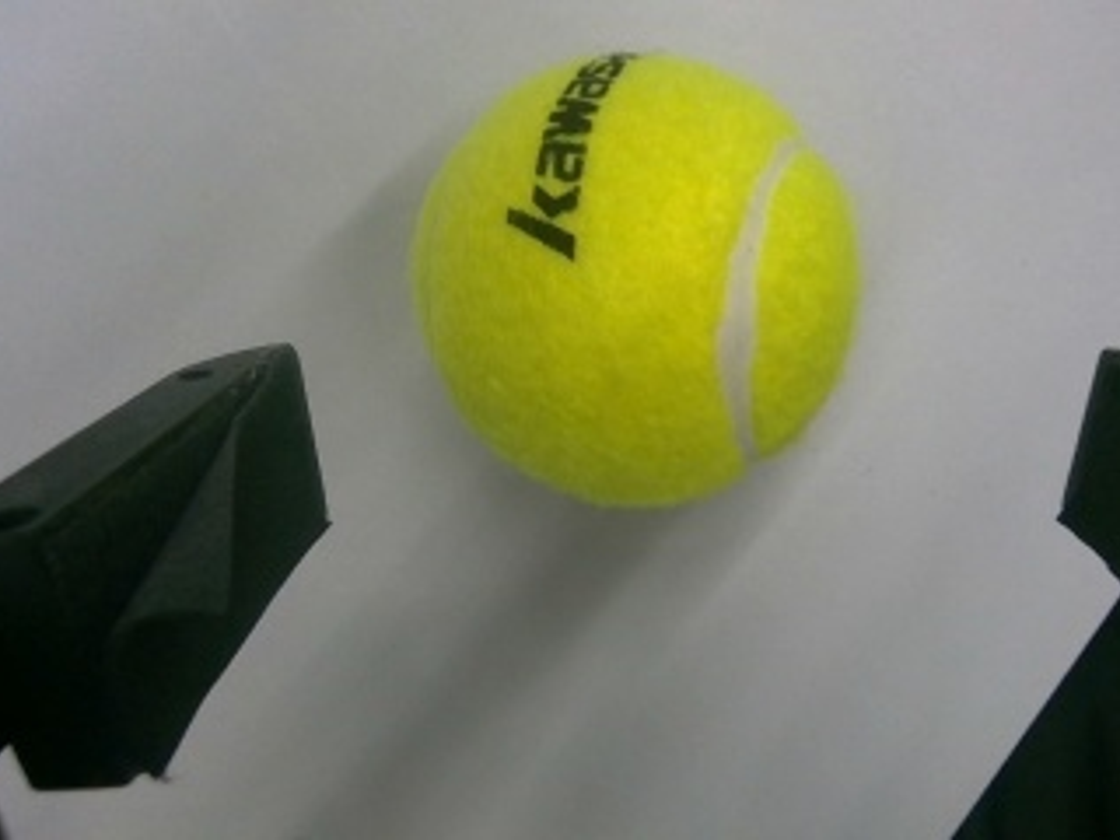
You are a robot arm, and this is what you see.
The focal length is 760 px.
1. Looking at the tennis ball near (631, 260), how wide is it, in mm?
Approximately 58 mm
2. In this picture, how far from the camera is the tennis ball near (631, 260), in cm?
Approximately 8.8 cm
